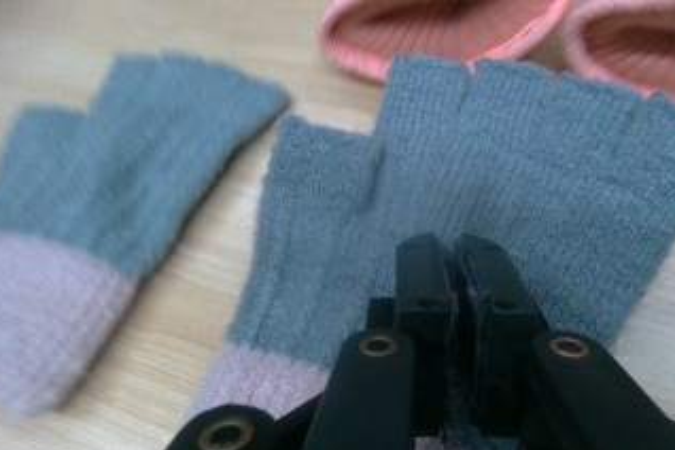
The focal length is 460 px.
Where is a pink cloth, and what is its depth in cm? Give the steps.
Pixel: (465, 30)
Opposite edges: (319, 40), (542, 40)
Size in pixels = 542 - 319 = 223 px
Actual size ~ 8.7 cm
Distance = focal length * actual size / size in pixels = 460 * 8.7 / 223 = 17.9 cm
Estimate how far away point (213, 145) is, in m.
0.18
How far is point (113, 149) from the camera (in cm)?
18.6
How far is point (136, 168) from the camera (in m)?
0.18
